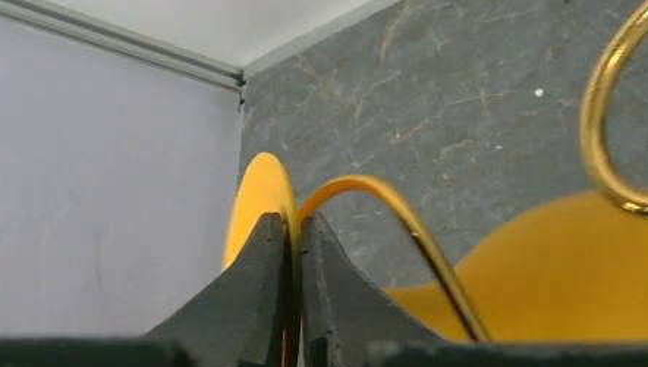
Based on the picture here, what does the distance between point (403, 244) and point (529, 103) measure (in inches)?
6.75

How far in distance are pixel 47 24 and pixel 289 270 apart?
0.78 metres

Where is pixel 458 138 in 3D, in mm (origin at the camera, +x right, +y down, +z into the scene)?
(119, -40, 570)

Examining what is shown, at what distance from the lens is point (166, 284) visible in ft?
2.82

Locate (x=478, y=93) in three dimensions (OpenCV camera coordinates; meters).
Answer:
(0.136, -0.080, 0.561)

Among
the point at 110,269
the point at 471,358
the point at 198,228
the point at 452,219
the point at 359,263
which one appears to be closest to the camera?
the point at 471,358

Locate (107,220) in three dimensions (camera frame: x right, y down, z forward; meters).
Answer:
(-0.283, 0.048, 0.820)

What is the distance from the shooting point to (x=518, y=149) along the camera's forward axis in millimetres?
518

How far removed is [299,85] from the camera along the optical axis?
0.79 metres

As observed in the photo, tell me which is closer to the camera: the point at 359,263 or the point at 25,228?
the point at 359,263

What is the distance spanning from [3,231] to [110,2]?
30.7 cm

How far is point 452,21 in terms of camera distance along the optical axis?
0.60 m

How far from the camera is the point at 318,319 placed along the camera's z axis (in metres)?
0.09

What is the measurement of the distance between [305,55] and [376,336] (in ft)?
2.41

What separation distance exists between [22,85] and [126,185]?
18.1 centimetres

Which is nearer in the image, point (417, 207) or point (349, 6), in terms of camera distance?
point (417, 207)

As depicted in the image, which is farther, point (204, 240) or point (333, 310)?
point (204, 240)

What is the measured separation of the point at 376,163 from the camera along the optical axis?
0.65 m

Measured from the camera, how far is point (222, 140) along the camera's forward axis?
3.105 ft

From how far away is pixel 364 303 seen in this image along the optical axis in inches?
3.64

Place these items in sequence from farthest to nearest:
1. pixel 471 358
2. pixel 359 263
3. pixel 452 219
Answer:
pixel 359 263
pixel 452 219
pixel 471 358

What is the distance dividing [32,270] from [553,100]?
0.61 meters

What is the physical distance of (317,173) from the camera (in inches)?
28.49
